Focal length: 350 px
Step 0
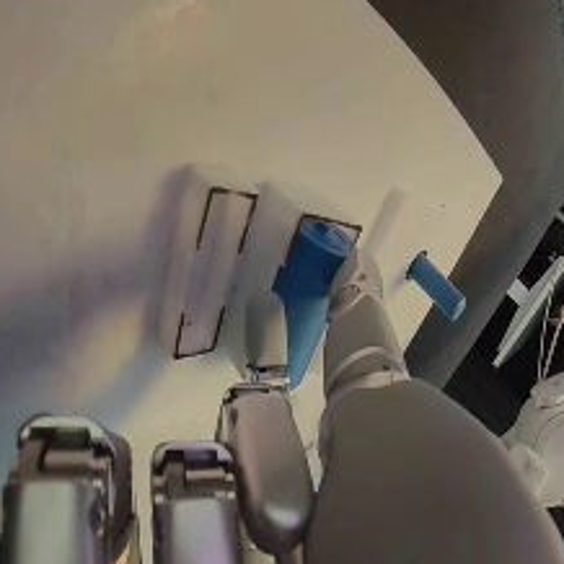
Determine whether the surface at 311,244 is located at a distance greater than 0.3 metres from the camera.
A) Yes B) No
B) No
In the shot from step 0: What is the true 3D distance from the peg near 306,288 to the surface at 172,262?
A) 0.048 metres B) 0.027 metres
A) 0.048 metres
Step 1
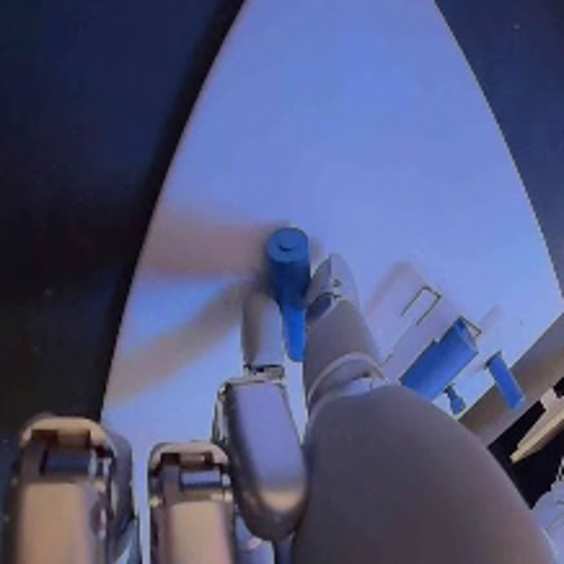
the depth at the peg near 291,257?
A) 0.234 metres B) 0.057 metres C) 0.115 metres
C) 0.115 metres
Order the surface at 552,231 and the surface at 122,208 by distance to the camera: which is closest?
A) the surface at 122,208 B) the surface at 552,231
A) the surface at 122,208
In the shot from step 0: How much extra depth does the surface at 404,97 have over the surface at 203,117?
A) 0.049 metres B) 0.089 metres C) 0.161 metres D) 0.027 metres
A) 0.049 metres
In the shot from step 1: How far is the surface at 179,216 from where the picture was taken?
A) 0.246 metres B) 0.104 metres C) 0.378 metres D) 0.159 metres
B) 0.104 metres
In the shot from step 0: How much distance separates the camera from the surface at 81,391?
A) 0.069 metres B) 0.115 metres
B) 0.115 metres
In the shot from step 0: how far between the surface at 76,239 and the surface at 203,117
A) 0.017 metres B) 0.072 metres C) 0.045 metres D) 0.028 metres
C) 0.045 metres
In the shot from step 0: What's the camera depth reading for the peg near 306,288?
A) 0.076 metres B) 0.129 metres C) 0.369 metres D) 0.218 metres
B) 0.129 metres
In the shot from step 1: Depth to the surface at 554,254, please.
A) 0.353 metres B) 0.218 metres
B) 0.218 metres
